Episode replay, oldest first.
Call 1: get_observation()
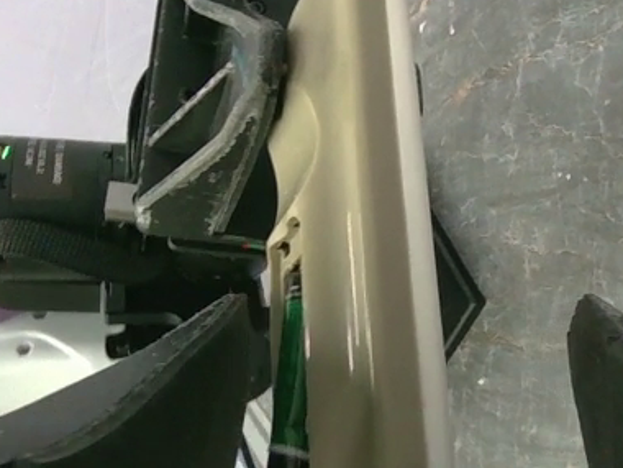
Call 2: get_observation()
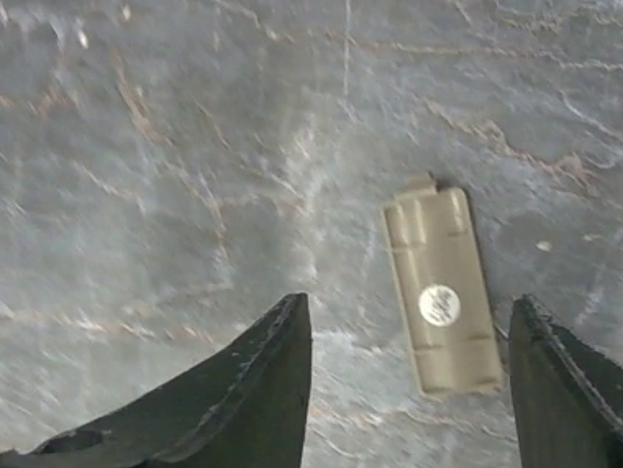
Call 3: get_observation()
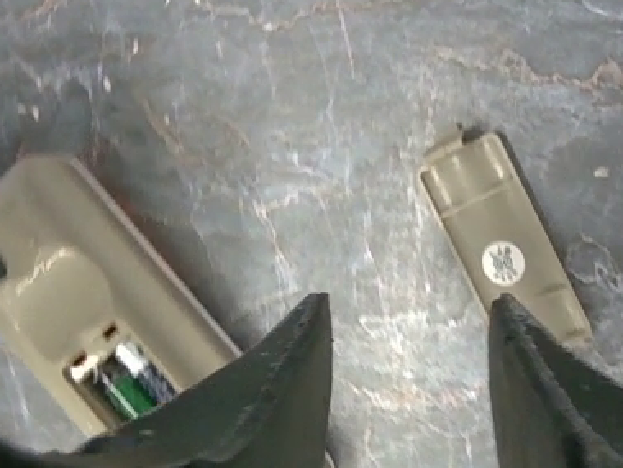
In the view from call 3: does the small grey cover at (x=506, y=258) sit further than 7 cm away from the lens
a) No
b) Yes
b
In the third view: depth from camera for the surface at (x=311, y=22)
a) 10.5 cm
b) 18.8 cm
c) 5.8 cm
b
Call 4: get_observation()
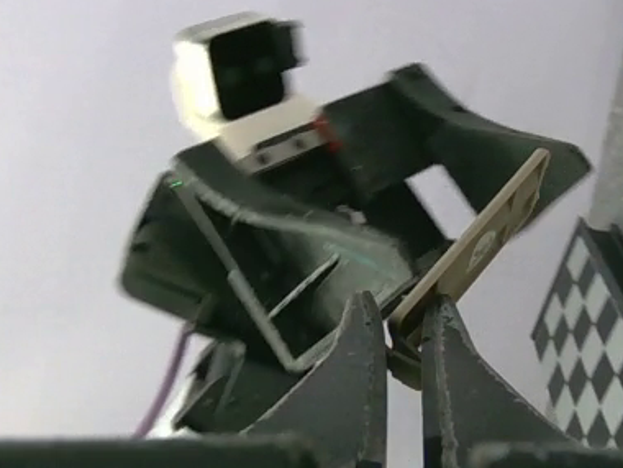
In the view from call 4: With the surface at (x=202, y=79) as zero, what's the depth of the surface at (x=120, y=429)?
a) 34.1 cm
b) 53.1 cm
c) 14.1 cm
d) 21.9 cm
b
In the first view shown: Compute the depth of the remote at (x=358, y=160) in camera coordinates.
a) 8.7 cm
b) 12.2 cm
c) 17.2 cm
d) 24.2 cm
b
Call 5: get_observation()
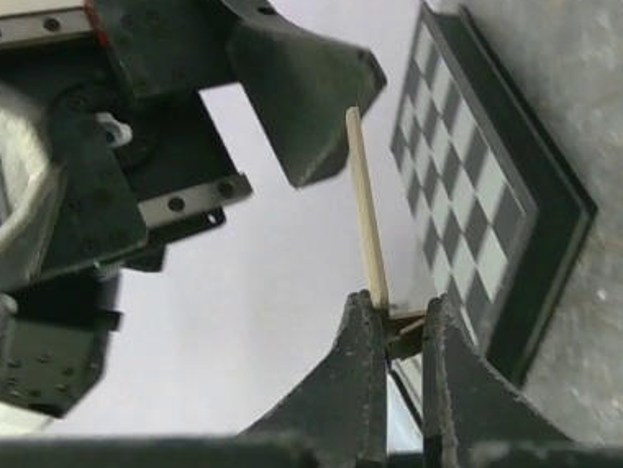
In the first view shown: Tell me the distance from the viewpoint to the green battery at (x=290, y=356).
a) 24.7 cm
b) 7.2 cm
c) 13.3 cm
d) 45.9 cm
c
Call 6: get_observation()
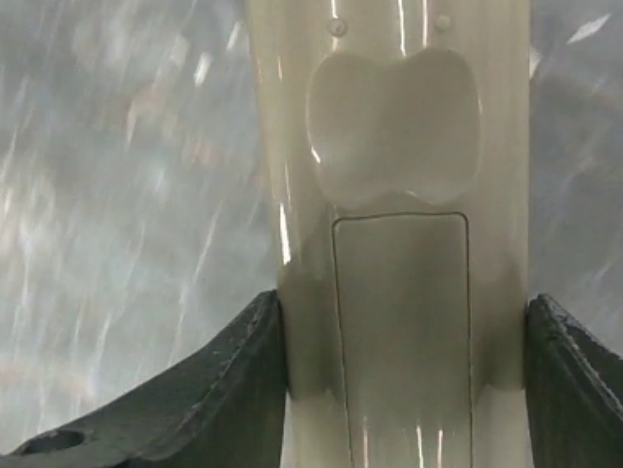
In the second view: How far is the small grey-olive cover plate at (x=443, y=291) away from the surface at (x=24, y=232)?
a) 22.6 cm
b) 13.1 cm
b
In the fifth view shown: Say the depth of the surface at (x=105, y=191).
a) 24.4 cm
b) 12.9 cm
a
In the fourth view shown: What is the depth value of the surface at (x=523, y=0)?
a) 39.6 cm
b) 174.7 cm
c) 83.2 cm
c
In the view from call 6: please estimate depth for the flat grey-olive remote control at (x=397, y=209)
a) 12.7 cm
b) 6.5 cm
a
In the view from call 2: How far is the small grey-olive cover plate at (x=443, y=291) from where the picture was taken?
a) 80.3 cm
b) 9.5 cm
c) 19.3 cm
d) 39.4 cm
c
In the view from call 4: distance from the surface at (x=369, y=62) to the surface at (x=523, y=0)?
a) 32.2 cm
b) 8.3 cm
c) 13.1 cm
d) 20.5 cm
d
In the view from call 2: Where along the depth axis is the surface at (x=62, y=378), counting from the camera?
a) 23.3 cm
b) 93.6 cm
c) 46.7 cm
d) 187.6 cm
a
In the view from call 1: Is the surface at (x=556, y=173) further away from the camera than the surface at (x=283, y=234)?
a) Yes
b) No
a
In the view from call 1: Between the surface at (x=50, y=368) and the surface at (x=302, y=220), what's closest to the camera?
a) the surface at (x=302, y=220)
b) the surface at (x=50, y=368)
a
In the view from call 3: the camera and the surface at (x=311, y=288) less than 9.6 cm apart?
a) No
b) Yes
a
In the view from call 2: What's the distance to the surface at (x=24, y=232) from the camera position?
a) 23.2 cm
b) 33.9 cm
a
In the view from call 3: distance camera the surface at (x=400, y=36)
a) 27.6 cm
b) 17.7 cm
b
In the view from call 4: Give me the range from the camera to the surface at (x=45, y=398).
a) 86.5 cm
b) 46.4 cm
a
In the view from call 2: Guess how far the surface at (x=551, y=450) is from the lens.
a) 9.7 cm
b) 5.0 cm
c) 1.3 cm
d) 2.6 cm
a
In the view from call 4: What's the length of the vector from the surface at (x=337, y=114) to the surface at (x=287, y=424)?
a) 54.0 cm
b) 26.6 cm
b
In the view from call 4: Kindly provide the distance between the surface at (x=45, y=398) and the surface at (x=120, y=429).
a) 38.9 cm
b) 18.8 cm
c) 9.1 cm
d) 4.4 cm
c
